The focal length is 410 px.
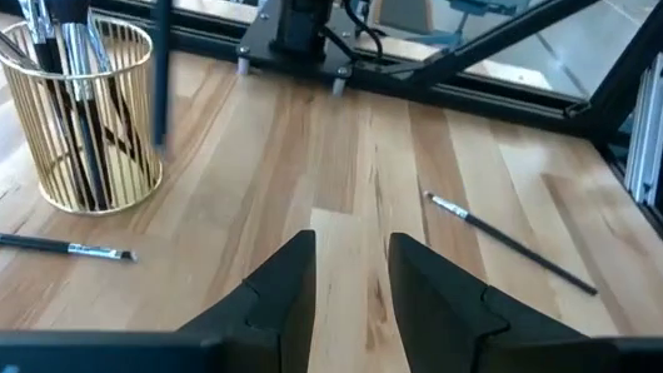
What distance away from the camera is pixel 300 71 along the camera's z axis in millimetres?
439

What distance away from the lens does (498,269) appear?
0.30 meters

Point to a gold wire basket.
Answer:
(95,117)

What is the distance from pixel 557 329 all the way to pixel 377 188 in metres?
0.28

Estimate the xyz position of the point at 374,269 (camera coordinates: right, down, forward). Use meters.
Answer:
(0.029, 0.057, 0.279)

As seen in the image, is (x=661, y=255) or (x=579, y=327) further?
(x=661, y=255)

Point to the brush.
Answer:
(160,66)

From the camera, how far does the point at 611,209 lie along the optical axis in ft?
1.29

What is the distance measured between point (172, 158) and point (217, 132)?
5.2cm

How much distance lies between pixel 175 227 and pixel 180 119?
128mm

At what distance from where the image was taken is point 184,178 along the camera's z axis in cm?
30.7

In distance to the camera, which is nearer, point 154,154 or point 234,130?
point 154,154

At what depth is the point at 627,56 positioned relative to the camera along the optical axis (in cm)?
42.8

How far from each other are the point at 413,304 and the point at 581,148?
47.6cm

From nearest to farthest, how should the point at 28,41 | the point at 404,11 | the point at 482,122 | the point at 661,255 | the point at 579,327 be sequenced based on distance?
the point at 28,41 < the point at 579,327 < the point at 661,255 < the point at 482,122 < the point at 404,11

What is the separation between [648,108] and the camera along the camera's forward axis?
0.42 metres

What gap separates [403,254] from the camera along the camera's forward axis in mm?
92

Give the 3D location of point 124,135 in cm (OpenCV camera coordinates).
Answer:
(-13.0, -3.2, 25.0)

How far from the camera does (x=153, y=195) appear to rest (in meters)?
0.29
